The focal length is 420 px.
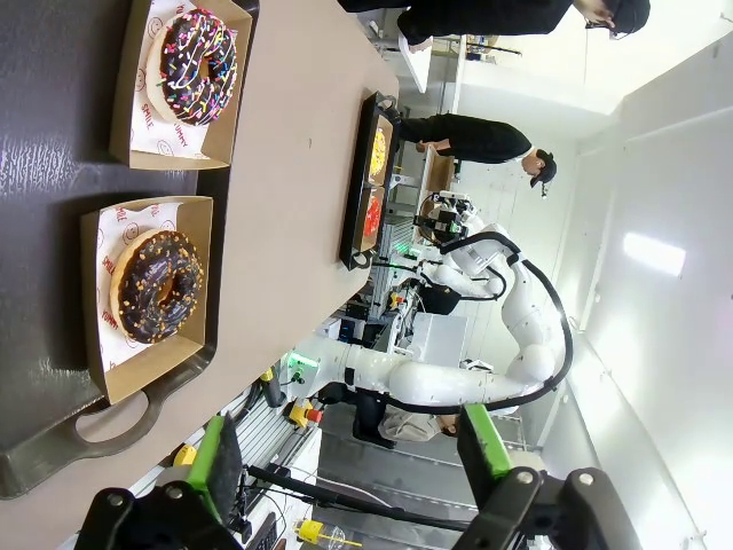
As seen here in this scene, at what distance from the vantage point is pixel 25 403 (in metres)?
0.206

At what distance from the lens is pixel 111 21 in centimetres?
20.5

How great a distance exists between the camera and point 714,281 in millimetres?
1819

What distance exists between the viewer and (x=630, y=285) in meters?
2.996

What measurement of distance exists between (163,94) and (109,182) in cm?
7.4

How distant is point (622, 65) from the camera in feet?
10.866

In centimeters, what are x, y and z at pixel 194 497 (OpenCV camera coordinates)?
(-4.1, 5.2, 8.4)

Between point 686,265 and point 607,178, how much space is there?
6.881ft

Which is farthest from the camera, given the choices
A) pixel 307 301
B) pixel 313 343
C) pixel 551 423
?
pixel 551 423

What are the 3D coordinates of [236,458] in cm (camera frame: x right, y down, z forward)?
(-4.1, 5.6, 11.9)

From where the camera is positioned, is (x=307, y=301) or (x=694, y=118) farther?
(x=694, y=118)

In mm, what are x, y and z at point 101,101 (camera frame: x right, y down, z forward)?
(-182, -123, 225)

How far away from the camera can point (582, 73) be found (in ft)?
11.530

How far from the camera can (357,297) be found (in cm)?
275.7

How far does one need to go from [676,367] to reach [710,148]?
57.12 inches

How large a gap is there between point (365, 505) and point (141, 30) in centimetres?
85.8

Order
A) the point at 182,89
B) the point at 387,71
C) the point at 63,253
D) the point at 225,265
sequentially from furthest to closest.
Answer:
1. the point at 387,71
2. the point at 225,265
3. the point at 182,89
4. the point at 63,253

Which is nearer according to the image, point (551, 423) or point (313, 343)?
point (313, 343)

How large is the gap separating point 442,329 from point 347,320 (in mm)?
678

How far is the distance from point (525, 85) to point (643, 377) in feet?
9.846

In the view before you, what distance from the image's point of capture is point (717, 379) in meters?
1.602

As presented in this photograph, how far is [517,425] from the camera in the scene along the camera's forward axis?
16.231 feet

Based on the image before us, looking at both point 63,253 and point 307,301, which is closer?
point 63,253
